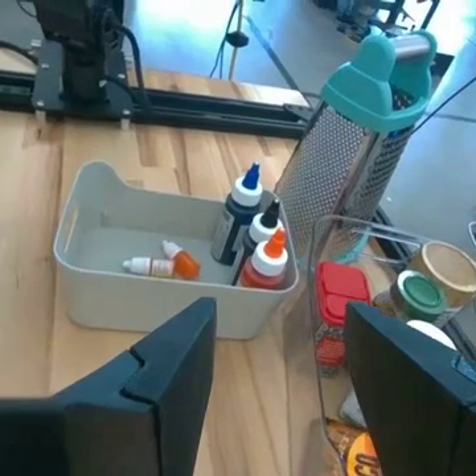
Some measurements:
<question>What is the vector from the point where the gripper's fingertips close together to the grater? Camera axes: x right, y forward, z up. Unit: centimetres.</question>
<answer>(10.0, 26.1, 14.8)</answer>
